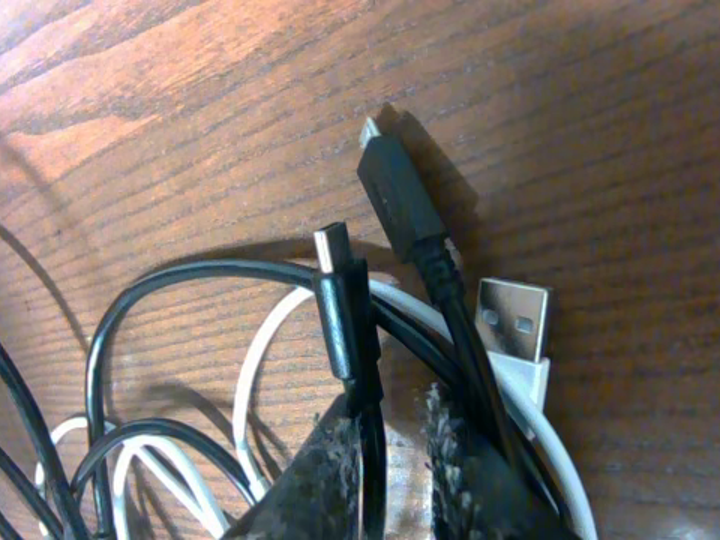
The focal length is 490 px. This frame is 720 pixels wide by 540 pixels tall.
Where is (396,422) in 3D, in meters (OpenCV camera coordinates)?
(0.008, 0.032, 0.102)

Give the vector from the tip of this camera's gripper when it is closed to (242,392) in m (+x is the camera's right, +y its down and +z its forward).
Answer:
(-0.034, -0.004, 0.028)

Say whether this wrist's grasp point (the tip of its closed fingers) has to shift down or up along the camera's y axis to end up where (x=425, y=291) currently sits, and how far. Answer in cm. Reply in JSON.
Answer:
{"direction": "up", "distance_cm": 3.0}

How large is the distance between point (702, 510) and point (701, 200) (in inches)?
1.93

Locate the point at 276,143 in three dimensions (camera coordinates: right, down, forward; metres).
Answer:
(-0.018, -0.028, 0.109)

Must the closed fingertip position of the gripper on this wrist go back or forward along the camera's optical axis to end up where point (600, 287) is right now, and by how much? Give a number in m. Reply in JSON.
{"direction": "back", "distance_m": 0.018}

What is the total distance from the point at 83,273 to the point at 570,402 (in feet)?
0.478

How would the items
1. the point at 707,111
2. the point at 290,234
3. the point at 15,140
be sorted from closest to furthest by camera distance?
the point at 707,111 → the point at 290,234 → the point at 15,140

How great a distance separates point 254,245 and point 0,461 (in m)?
0.153

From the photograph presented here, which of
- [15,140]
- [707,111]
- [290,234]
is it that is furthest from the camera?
[15,140]

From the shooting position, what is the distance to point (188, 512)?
0.145 m

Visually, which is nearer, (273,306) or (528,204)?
(528,204)

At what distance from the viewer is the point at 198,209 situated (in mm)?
125

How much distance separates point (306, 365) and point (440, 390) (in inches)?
1.38

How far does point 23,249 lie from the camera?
175 millimetres

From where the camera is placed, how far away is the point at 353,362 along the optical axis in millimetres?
85

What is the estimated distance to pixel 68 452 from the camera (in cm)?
17.9

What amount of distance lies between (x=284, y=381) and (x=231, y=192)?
0.047 meters

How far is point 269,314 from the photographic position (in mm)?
117

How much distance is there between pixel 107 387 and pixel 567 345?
14.2 cm

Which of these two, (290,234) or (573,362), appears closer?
(573,362)

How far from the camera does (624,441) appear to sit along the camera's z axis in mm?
79

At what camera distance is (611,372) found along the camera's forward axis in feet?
0.257

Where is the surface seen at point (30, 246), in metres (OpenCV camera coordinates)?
(-0.112, -0.008, 0.172)

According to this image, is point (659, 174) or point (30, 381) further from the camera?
point (30, 381)

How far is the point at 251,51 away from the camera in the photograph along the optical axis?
109 mm

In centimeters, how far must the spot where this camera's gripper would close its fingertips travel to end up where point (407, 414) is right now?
0.9
